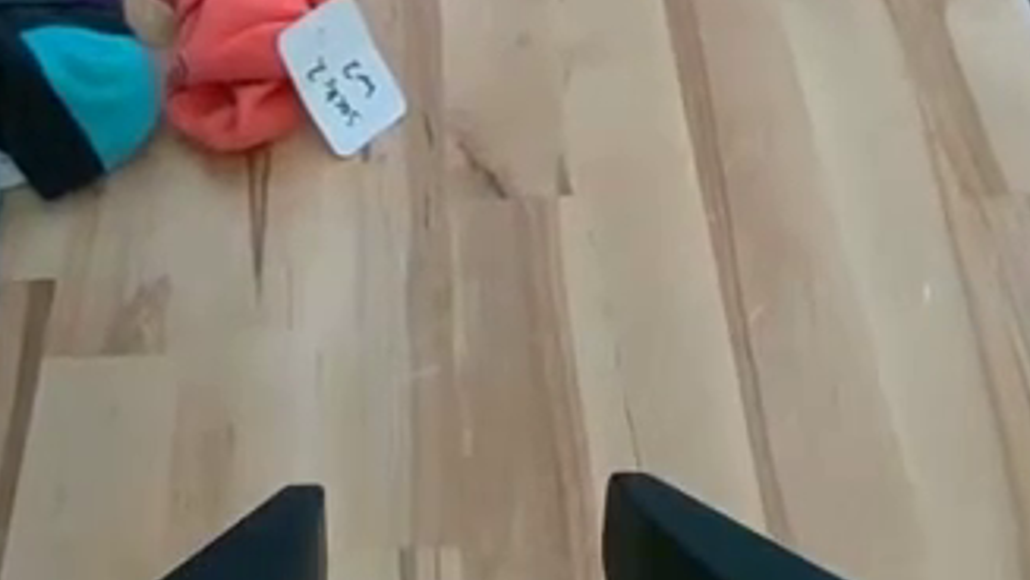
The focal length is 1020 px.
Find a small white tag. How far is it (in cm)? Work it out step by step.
Position in the image: (341, 83)
Edge pixels: (309, 13), (373, 140)
Apparent size = √((373 − 309)² + (140 − 13)²) = 142 px
True size ≈ 5.0 cm
Distance = focal length × true size ÷ apparent size = 1020 × 5.0 ÷ 142 = 35.9 cm
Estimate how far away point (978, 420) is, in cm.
30.7
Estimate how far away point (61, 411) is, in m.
0.33
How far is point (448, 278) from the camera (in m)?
0.34
